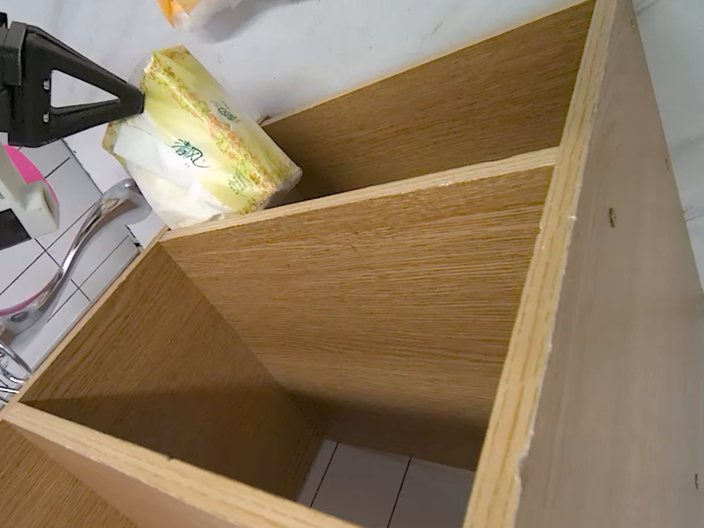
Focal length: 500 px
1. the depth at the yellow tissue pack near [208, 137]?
13 in
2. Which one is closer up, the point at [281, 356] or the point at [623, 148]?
the point at [623, 148]
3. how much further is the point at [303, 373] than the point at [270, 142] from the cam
4 in
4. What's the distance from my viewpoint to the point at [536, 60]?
13 in
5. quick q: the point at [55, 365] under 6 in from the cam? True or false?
false
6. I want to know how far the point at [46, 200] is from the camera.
12 in
